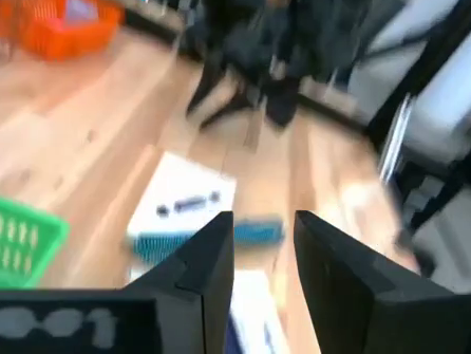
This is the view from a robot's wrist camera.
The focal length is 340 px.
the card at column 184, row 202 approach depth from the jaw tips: 0.207 meters
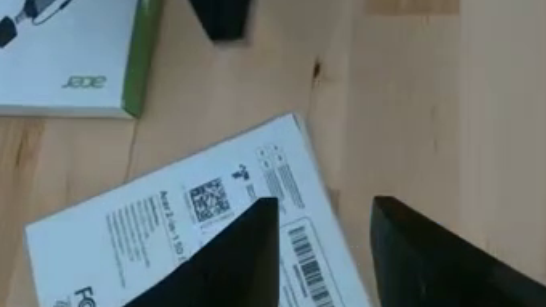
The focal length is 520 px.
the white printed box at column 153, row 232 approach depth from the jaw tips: 0.074 meters
